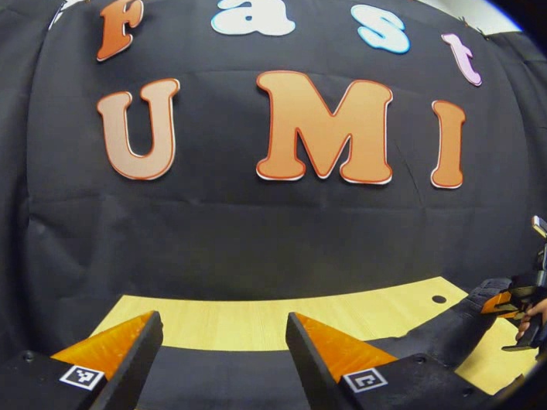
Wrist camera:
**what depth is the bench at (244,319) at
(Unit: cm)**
approx. 61.5 centimetres

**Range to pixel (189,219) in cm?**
approx. 67.2 centimetres

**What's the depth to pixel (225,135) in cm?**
approx. 62.2 centimetres

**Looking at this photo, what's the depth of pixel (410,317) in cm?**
approx. 61.9 centimetres

